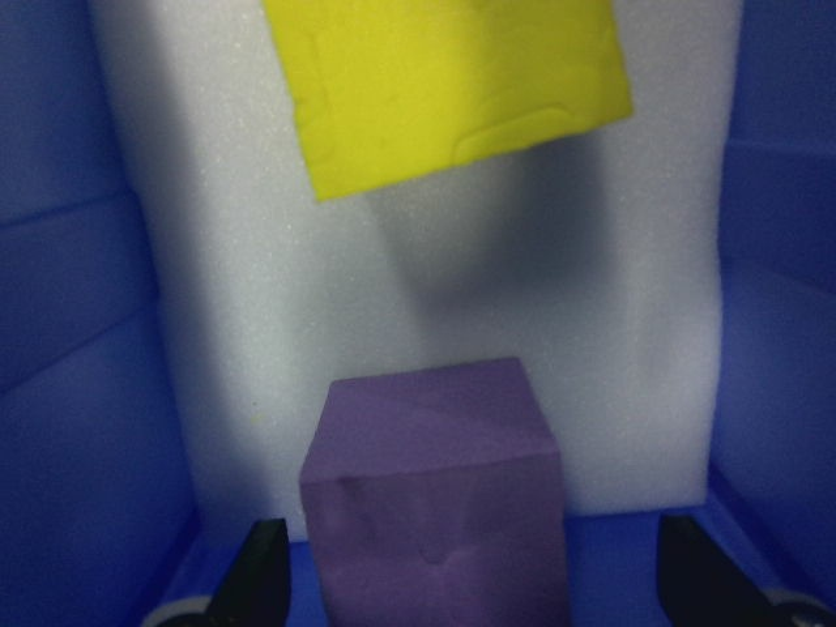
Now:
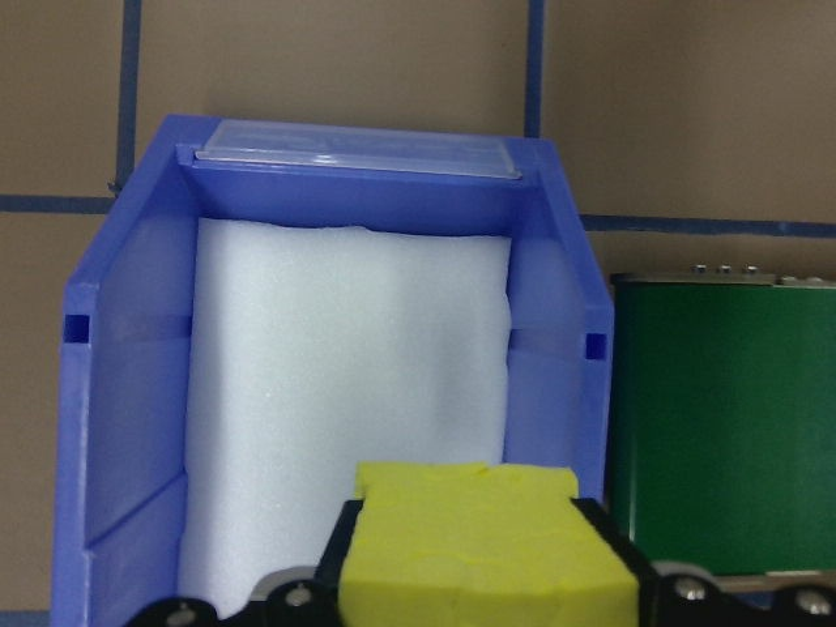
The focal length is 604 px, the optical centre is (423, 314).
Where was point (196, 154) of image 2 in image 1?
out of view
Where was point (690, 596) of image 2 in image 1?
on the gripper
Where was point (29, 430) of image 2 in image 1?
out of view
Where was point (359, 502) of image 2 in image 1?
on the gripper
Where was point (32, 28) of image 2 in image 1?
out of view
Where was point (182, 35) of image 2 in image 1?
out of view
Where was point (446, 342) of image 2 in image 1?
out of view
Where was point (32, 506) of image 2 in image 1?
out of view
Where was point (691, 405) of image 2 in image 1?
out of view
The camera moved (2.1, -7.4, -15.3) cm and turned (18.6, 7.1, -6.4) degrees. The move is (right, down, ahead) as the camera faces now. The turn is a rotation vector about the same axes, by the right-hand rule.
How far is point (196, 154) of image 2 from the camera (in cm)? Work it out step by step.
In image 1: out of view, so can't triangulate
Depth by eye ≈ 28.7 cm
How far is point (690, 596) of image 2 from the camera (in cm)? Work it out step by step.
In image 1: it moves with the camera, so can't triangulate
Depth by eye ≈ 10.4 cm
